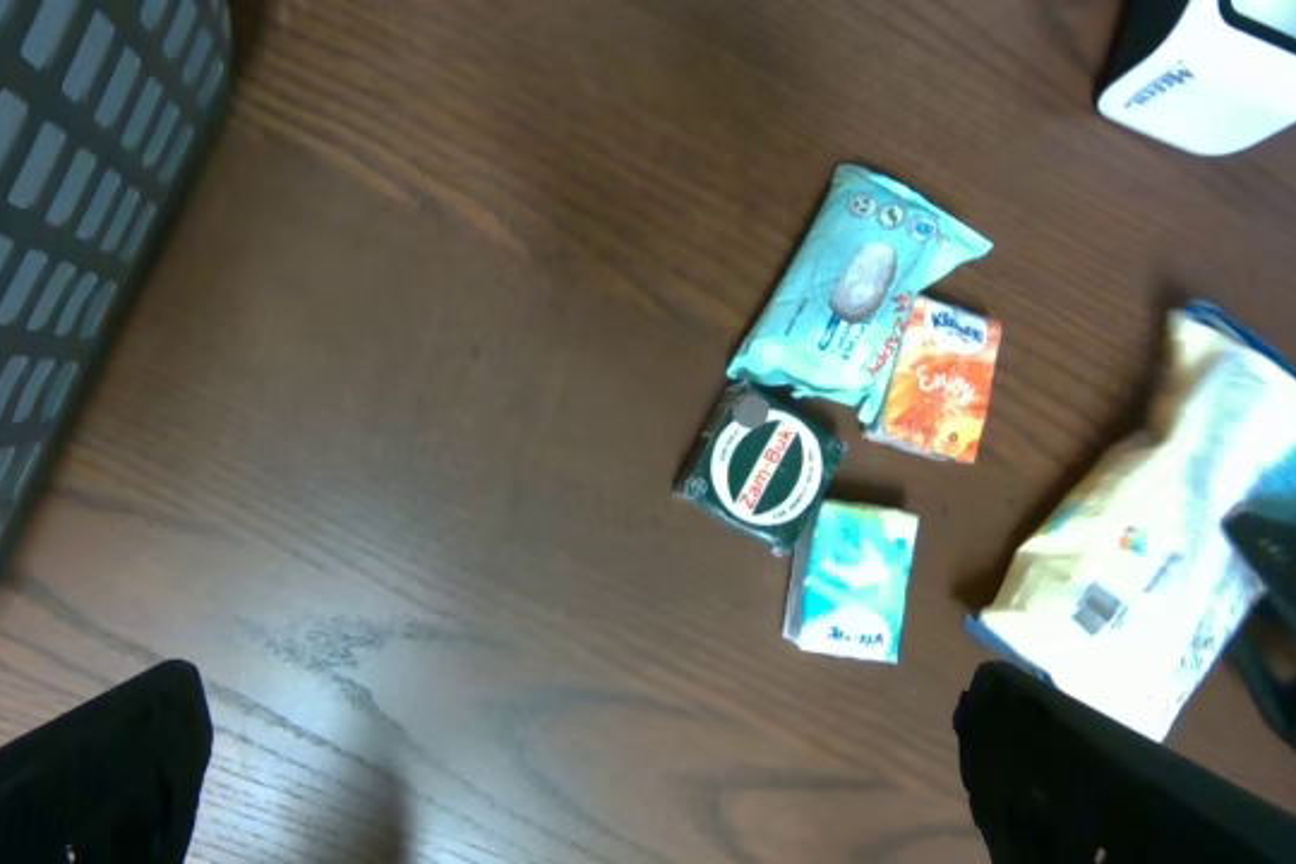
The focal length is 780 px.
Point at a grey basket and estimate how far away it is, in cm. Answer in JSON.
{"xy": [13, 116], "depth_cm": 20.8}
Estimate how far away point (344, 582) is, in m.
0.377
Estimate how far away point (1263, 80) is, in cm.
38.0
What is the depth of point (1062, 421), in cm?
42.4
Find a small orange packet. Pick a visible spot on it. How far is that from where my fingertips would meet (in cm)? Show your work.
Where the fingertips would meet: pixel (569, 708), depth ≈ 9.5 cm
Small orange packet: pixel (932, 418), depth ≈ 38.0 cm
Forward = object depth - fingertip depth = 38.0 - 9.5 = 28.5 cm
Right of the fingertips ≈ 17.4 cm
Down from the fingertips ≈ -4.1 cm
Distance = √(forward² + right² + down²) = √(28.5² + 17.4² + (-4.1)²) = 33.6 cm
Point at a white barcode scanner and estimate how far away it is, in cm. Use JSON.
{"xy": [1225, 63], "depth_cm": 37.6}
